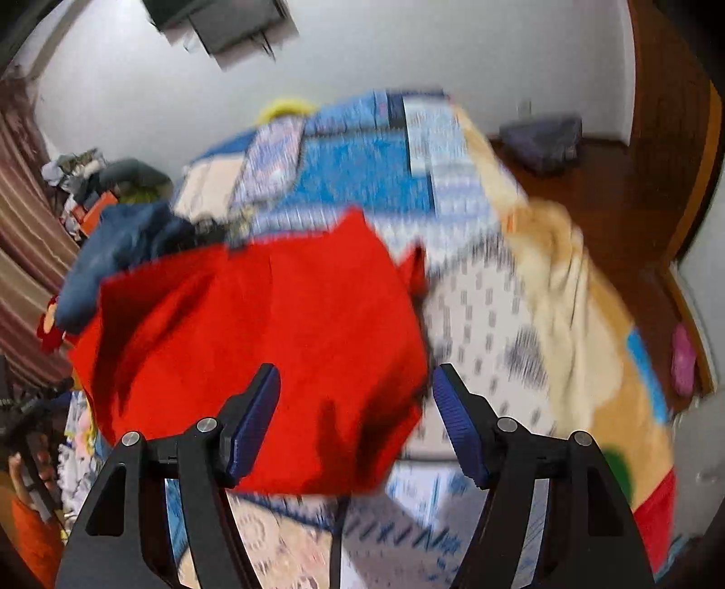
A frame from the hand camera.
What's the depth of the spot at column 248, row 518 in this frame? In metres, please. The estimated depth of the spot at column 248, row 518 from the camera is 0.159 m.
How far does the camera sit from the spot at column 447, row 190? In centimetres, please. From the viewpoint of this photo, the spot at column 447, row 190 is 39.7 cm away.
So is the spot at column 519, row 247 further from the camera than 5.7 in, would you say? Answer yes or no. yes
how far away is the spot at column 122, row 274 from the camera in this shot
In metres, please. Looking through the camera, the spot at column 122, row 274 is about 0.261 m away.
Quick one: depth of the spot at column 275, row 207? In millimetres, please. The range from the camera to the spot at column 275, row 207 is 411 mm.
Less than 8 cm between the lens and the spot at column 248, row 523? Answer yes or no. no
